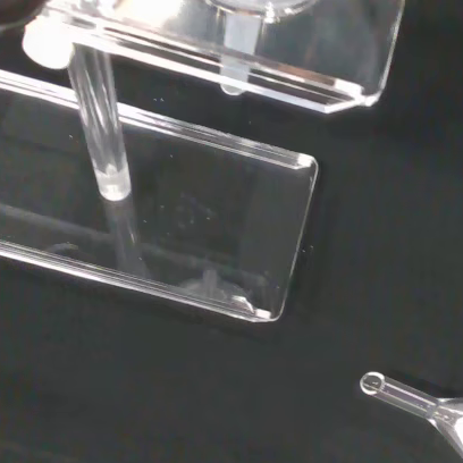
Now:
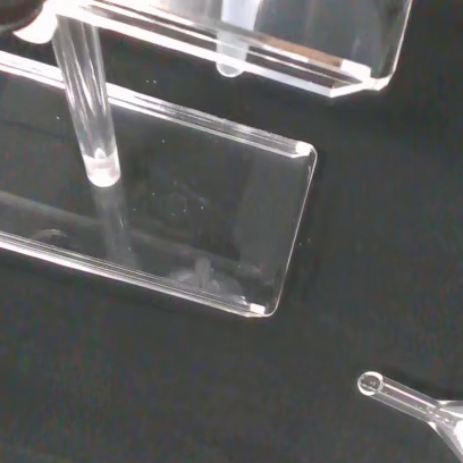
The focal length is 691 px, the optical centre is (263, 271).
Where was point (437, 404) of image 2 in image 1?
[437, 402]
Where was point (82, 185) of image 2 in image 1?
[94, 200]
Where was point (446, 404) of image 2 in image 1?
[446, 402]
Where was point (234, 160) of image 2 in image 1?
[238, 173]
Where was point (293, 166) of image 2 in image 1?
[295, 177]
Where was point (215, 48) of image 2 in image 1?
[218, 71]
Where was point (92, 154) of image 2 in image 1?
[104, 170]
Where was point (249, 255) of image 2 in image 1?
[254, 263]
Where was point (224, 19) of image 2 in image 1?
[226, 45]
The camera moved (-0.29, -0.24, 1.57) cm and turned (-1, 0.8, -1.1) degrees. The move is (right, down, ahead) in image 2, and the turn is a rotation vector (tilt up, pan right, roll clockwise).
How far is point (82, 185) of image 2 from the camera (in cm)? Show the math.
In image 1: (94, 200)
Lens distortion: small
Without the rotation = (94, 200) rotated by (1, -0.8, 1.1) degrees = (85, 184)
Disparity in x = 85 - 82 = 3 px, too small to triangulate
Depth by eye: about 34.1 cm
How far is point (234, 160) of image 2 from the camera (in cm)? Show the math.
In image 1: (238, 173)
Lens distortion: small
Without the rotation = (238, 173) rotated by (1, -0.8, 1.1) degrees = (230, 160)
Disparity in x = 230 - 234 = -4 px, too small to triangulate
Depth by eye: about 35.6 cm
